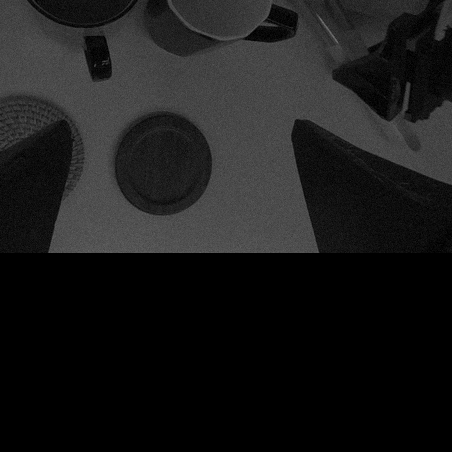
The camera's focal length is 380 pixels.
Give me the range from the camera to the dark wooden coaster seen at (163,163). About 34.3 cm from the camera.
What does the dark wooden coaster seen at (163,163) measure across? 9.0 cm wide.
